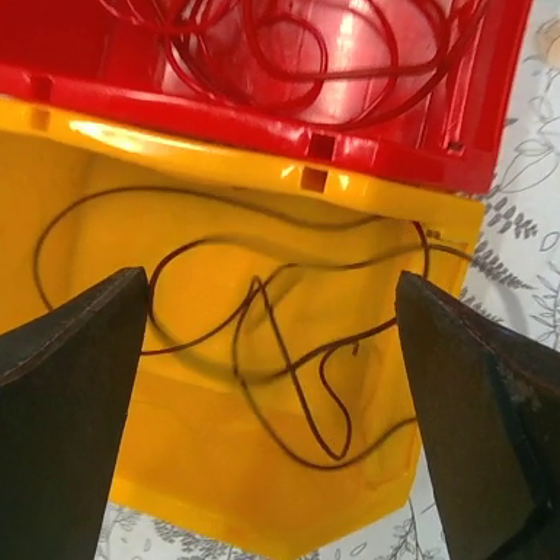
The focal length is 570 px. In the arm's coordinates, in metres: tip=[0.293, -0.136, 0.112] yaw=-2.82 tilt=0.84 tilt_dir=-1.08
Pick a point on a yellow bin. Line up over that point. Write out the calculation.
Yellow bin: pixel (202, 466)
Going straight down, the gripper lands at: (314, 247)
Error right in the image ≈ -0.031 m
Error up in the image ≈ -0.071 m
Image right, in the arm's axes = (cos(yaw), sin(yaw)) = (cos(-2.82), sin(-2.82)) = (-0.949, -0.316)
Image up, in the arm's axes = (-sin(yaw), cos(yaw)) = (0.316, -0.949)
Move = error right · image right + error up · image up = -0.031 · (-0.949, -0.316) + (-0.071) · (0.316, -0.949) = (0.007, 0.077) m
Goal = tip + move = (0.293, -0.136) + (0.007, 0.077) = (0.300, -0.059) m
Distance to move = √(0.007² + 0.077²) = 0.077 m
Lined up before moving (within 0.02 m)? 0.077 ≥ 0.02, so no
